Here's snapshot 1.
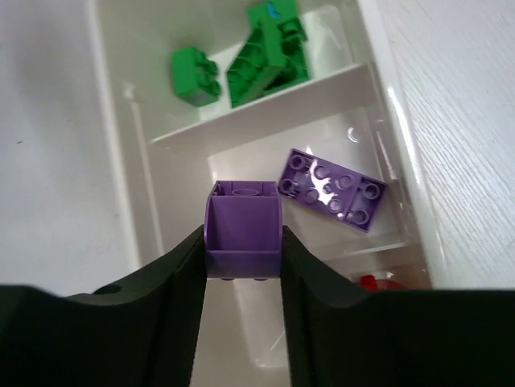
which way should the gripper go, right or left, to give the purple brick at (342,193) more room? Left
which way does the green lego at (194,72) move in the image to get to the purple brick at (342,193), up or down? Down
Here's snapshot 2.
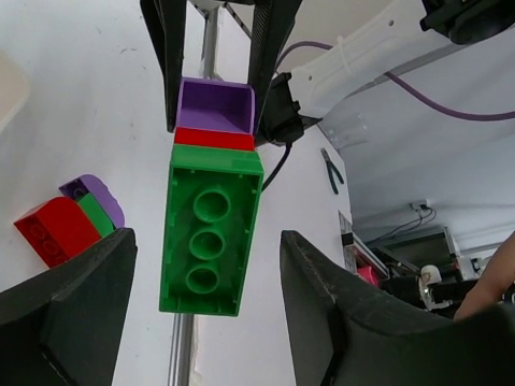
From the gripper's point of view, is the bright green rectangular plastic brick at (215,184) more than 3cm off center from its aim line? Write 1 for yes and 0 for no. 0
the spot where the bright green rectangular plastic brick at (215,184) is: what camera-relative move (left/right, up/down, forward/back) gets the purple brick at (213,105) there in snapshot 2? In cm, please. Right 0.2cm, then down 3.5cm, then back 4.3cm
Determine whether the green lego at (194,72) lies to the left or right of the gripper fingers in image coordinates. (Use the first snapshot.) Left
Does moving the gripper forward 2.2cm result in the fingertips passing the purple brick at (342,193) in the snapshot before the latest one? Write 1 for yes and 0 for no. 0
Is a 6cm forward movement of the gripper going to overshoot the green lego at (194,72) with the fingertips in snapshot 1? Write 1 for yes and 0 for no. 0
